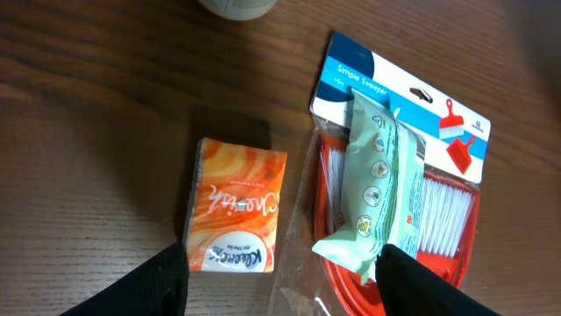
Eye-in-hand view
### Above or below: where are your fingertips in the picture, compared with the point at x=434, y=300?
above

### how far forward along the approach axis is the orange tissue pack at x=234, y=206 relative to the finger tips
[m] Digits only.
0.061

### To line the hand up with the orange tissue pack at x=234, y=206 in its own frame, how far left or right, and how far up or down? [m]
0.027 left, then 0.023 down

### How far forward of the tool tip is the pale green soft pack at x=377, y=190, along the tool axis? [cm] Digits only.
8.2

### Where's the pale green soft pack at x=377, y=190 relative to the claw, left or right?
right

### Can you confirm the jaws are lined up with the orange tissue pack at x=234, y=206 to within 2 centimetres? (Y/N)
N

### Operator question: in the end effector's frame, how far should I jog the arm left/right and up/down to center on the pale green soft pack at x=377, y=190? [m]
0.060 right, then 0.025 down

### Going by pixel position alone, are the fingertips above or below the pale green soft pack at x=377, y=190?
below

